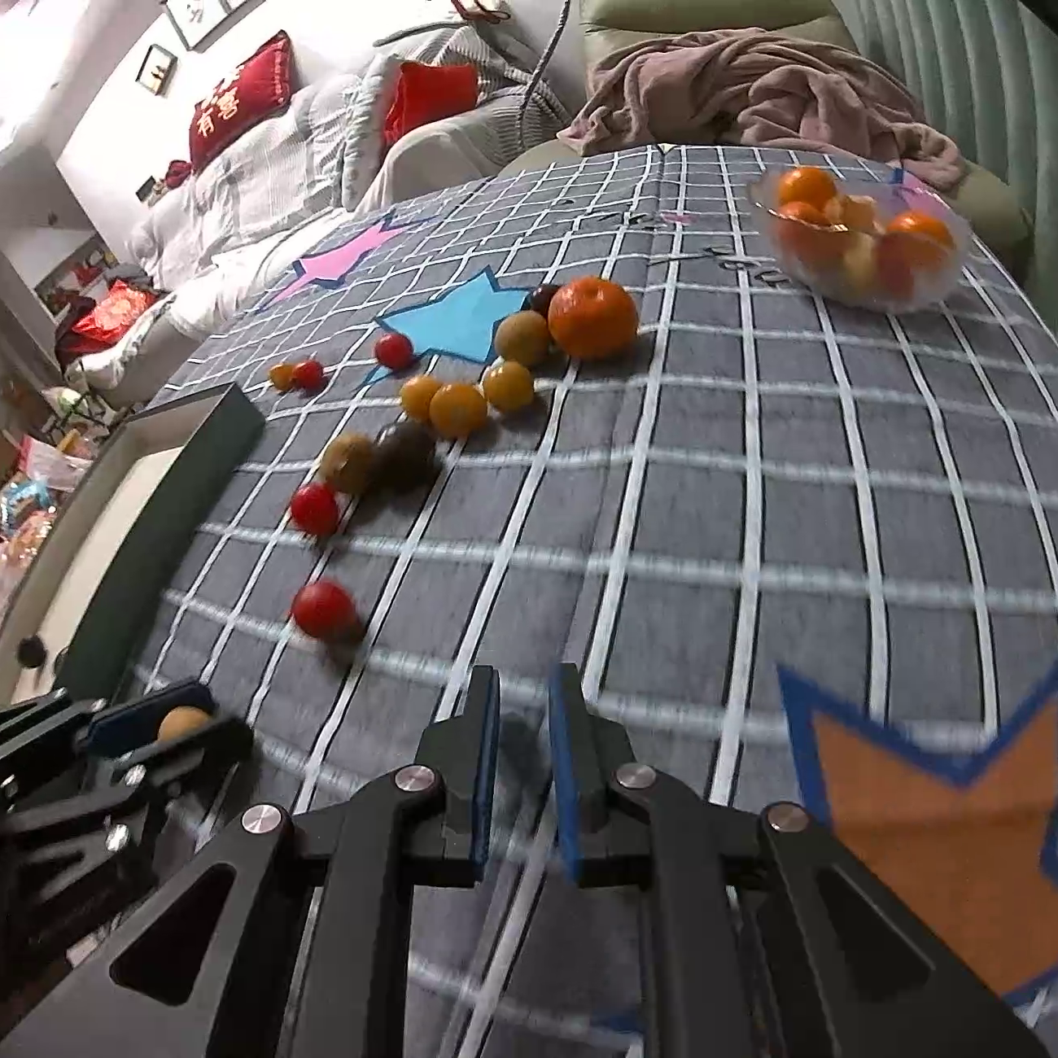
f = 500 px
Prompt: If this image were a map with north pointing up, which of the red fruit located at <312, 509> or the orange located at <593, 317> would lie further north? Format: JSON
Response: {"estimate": "the orange"}

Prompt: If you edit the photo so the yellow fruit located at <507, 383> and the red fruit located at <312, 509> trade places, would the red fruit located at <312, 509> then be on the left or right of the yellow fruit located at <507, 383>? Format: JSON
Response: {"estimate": "right"}

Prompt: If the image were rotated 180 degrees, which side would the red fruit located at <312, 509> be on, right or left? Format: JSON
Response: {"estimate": "right"}

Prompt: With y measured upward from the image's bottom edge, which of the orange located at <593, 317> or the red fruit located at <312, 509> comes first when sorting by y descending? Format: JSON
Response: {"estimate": "the orange"}

